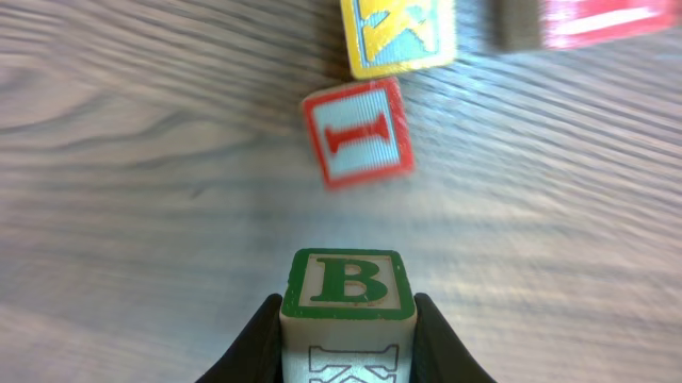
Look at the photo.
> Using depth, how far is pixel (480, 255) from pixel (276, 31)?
My estimate is 12.5 centimetres.
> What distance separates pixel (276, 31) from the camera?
It's roughly 12.6 centimetres from the lens.
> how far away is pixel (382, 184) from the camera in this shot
Roughly 14.4 centimetres.
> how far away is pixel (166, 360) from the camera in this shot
It's 18.0 centimetres away.
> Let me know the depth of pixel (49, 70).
Looks like 13.3 centimetres.
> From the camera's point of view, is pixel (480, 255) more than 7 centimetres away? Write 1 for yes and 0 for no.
1
